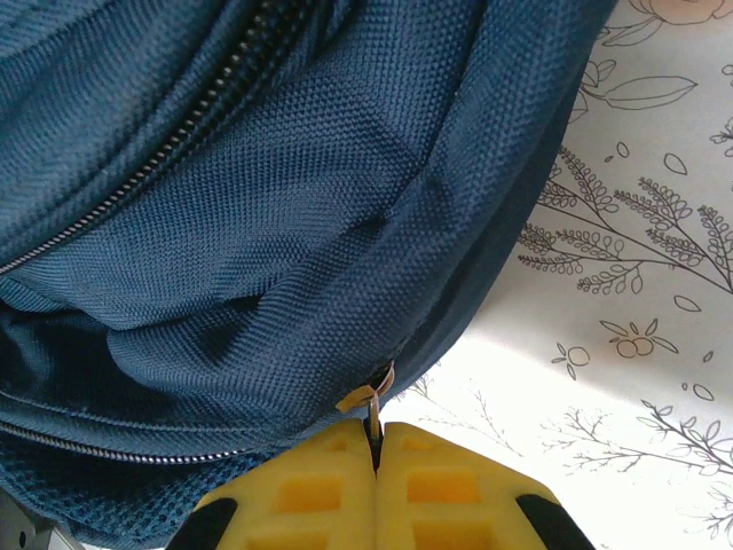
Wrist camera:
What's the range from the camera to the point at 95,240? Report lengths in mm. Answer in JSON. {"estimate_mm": 90}
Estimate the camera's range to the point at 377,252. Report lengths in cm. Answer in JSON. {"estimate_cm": 8.0}
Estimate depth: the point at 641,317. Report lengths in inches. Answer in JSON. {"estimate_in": 4.8}
